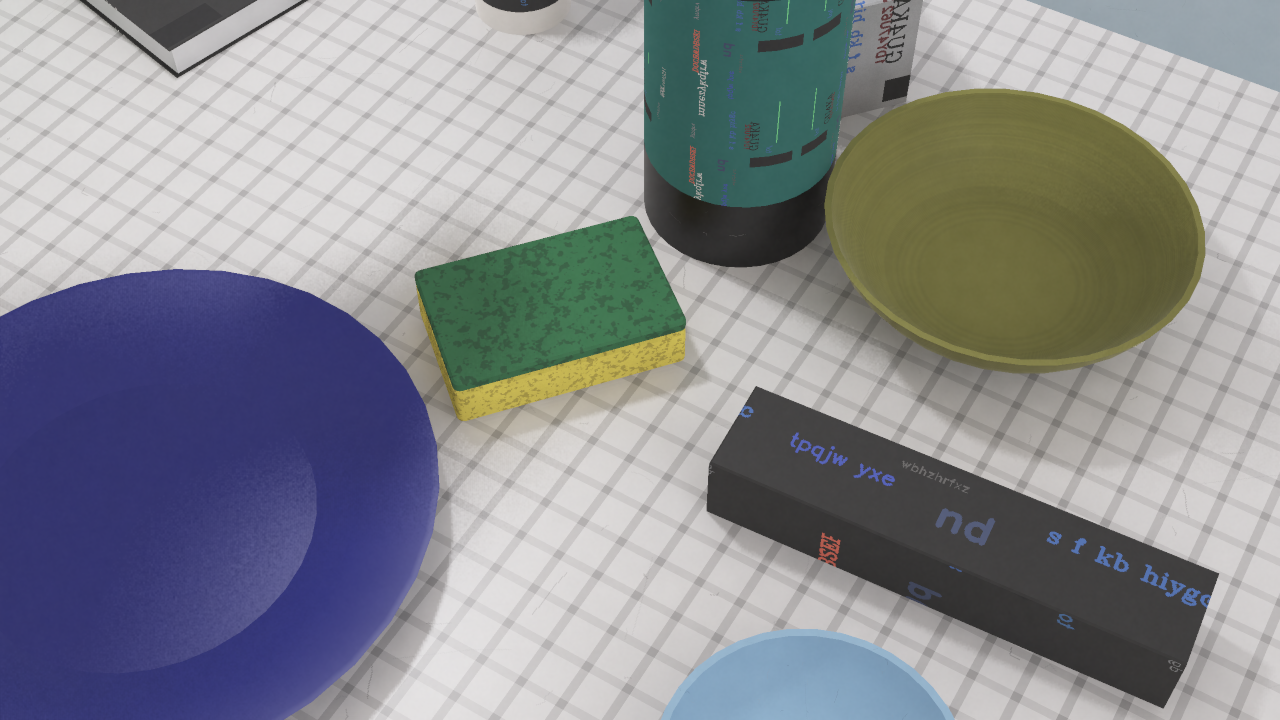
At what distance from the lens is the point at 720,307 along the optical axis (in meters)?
0.758

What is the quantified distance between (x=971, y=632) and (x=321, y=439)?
0.906 ft

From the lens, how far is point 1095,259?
0.767 m

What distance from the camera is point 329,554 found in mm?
669

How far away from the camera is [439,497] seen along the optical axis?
695mm

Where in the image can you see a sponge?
[550,317]

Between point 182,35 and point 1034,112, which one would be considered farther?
point 182,35

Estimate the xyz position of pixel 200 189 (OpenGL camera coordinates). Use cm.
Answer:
(-20.9, 8.1, -80.3)

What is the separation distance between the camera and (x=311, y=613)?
64.9 cm

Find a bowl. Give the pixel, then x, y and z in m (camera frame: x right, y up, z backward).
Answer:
(1014, 229), at (0.174, 0.060, -0.782)

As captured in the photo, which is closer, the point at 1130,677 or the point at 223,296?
the point at 1130,677

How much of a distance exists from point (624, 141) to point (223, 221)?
7.68 inches

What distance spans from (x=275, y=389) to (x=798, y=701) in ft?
0.853

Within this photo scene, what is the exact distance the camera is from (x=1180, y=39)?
3.458 feet

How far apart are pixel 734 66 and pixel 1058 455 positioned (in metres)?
0.212

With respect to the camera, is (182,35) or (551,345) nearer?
(551,345)

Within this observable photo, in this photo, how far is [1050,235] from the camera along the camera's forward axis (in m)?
0.779

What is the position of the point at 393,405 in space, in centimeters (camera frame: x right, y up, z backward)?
(-10.3, -1.9, -70.2)

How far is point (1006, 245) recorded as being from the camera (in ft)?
2.544
